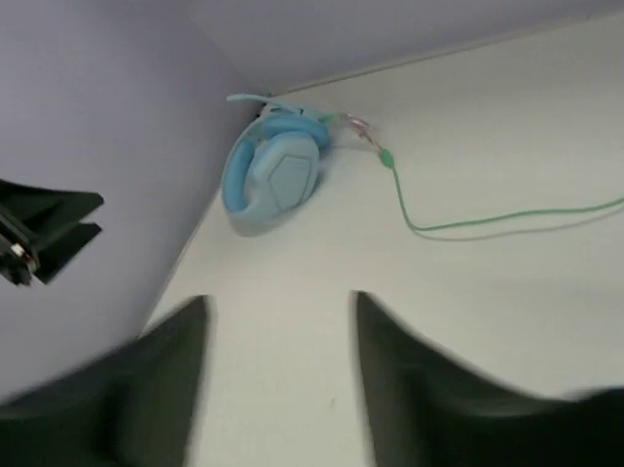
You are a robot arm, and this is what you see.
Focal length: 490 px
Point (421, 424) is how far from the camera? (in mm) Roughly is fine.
about 63 millimeters
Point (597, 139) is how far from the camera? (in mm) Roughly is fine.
about 481 millimeters
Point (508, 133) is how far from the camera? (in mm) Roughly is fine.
about 553 millimeters
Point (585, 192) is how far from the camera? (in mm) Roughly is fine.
about 459 millimeters
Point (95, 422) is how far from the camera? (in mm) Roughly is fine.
about 62 millimeters
